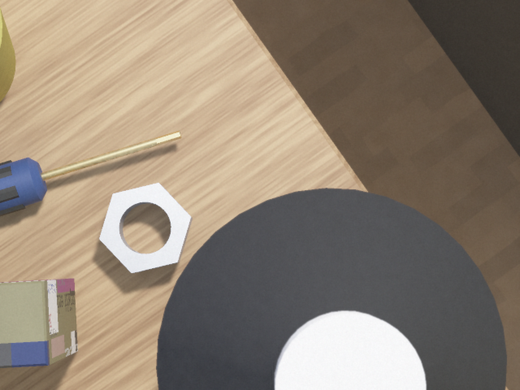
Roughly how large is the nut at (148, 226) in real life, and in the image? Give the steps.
True span: about 3.7 cm
Opposite edges: (100, 238), (191, 217)
Apparent span = sqrt((191 - 100)^2 + (238 - 217)^2) = 93 px
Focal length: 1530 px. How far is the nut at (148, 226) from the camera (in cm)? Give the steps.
Depth = focal length * true span / apparent span = 1530 * 3.7 / 93 = 60.9 cm
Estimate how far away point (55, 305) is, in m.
0.554
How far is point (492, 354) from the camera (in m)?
0.373
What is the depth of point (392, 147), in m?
1.379
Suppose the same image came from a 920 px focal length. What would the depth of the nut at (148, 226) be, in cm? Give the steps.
Depth = focal length * true span / apparent span = 920 * 3.7 / 93 = 36.6 cm
